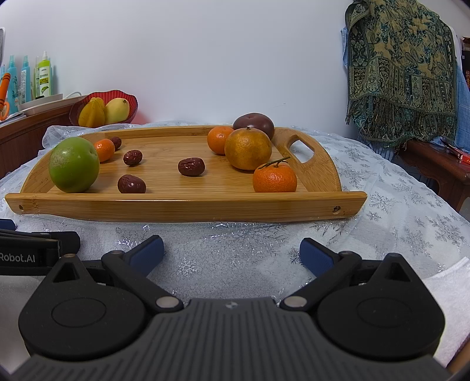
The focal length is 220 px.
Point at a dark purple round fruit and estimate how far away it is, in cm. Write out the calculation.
Location: (258, 121)
Opposite edges: (237, 118), (274, 129)
Apparent size = sqrt((274 - 237)**2 + (129 - 118)**2) = 39 px
Real size ~ 5.7 cm
Distance = focal length * real size / apparent size = 220 * 5.7 / 39 = 32.2 cm
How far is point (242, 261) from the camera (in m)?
0.143
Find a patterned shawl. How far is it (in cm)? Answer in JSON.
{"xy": [402, 65], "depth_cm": 48.4}
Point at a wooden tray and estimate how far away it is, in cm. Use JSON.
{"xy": [221, 195], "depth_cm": 16.0}
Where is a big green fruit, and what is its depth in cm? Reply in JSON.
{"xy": [74, 161], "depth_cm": 16.1}
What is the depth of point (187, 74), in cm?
62.3
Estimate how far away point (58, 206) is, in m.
0.149
